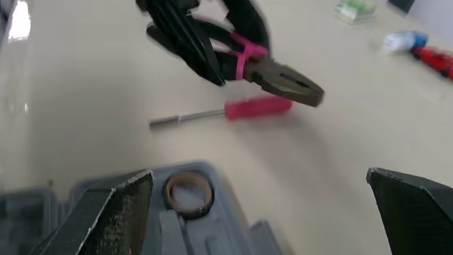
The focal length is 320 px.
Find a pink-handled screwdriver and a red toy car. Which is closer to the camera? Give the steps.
Pink-handled screwdriver: pixel (240, 112), depth ≈ 34.5 cm
Red toy car: pixel (445, 63), depth ≈ 49.9 cm
Comparison: 34.5 < 49.9
Closer: pink-handled screwdriver
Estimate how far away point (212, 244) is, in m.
0.233
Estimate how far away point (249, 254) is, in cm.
22.5
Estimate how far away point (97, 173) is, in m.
0.276
